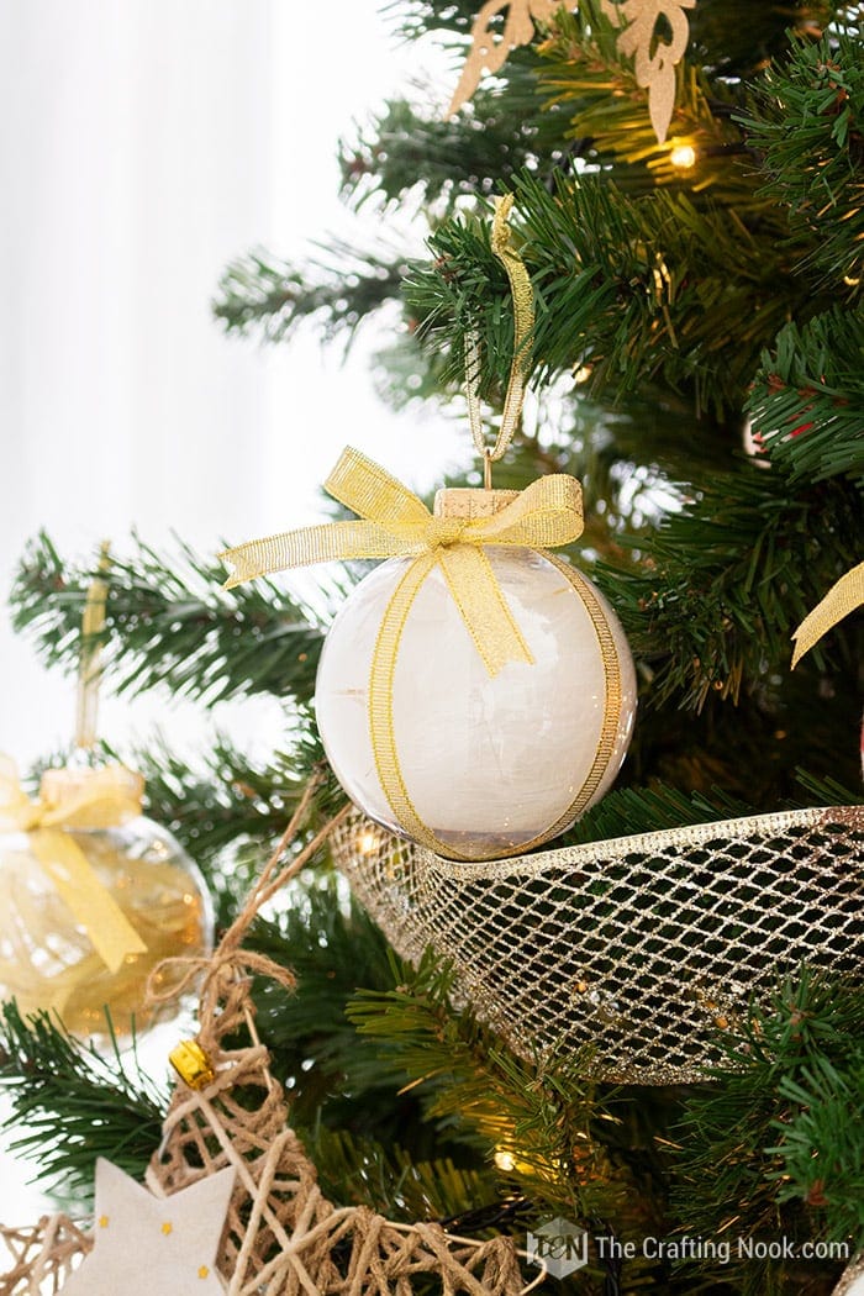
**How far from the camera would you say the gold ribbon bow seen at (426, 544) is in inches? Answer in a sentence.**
The image puts the gold ribbon bow seen at (426, 544) at a depth of 18.9 inches.

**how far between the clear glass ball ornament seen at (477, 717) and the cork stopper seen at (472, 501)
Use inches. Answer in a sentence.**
From the clear glass ball ornament seen at (477, 717) to the cork stopper seen at (472, 501) it is 2.3 inches.

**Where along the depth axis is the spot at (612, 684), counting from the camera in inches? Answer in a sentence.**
The spot at (612, 684) lies at roughly 18.6 inches from the camera.

